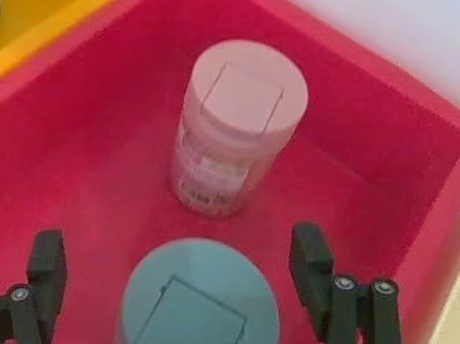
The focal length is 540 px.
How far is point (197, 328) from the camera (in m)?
0.16
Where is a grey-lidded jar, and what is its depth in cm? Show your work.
Pixel: (198, 310)
Endpoints: (124, 296), (274, 299)
Apparent size = √((274 − 124)² + (299 − 296)²) = 150 px
Real size ≈ 4.8 cm
Distance = focal length × real size ÷ apparent size = 540 × 4.8 ÷ 150 = 17.3 cm
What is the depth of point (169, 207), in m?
0.28
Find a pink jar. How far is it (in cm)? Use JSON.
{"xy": [236, 126], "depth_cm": 21.3}
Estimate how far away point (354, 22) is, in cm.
29.3
